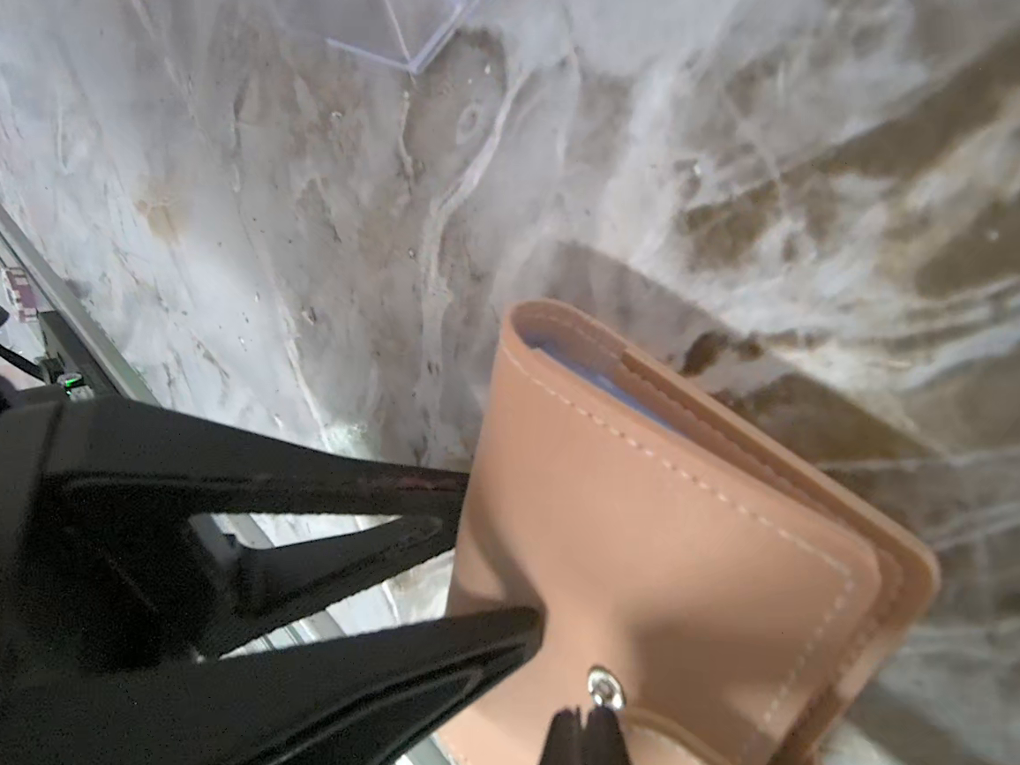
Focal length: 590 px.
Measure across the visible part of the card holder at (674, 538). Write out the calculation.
True size ≈ 7.3 cm
Opposite edges: (462, 513), (826, 734)
Size in the image = √((826 - 462)² + (734 - 513)²) = 426 px
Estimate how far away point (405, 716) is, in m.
0.113
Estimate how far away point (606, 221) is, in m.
0.105
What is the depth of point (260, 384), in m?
0.218
